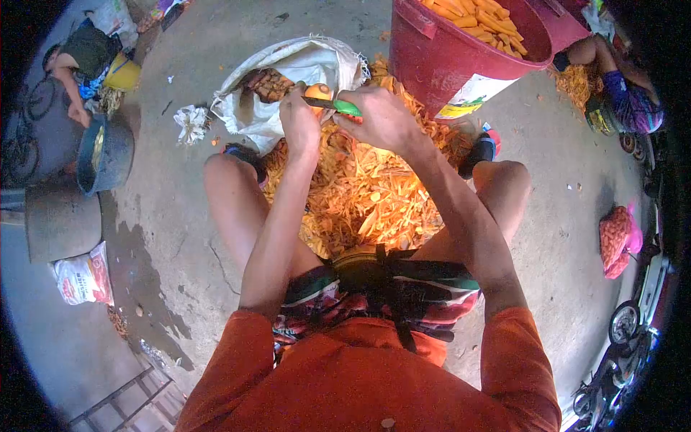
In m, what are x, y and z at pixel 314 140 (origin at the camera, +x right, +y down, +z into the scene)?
(-0.032, -0.105, 0.295)

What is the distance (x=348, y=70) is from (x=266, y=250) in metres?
0.449

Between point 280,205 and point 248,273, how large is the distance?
0.371ft

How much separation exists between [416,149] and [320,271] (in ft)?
0.970

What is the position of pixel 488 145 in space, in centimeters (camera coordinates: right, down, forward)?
(60.8, -28.6, 71.2)

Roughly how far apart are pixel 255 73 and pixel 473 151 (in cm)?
94.4

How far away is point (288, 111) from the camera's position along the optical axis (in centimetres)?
29.2

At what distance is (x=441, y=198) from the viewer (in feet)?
0.999

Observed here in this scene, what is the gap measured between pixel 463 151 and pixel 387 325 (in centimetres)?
71.9

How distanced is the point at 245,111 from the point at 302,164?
0.645 meters

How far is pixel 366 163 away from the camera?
24.02 inches

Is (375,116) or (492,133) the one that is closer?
(375,116)

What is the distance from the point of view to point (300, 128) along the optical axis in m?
0.287

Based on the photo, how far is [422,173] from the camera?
0.307 meters

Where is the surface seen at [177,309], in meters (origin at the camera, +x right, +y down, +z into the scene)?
(-0.909, 0.527, 0.945)

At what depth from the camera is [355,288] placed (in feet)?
1.482

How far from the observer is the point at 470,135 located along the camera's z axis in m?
0.748

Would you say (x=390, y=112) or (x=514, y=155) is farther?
(x=514, y=155)

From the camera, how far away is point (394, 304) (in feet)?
1.347

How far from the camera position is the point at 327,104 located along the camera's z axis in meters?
0.304
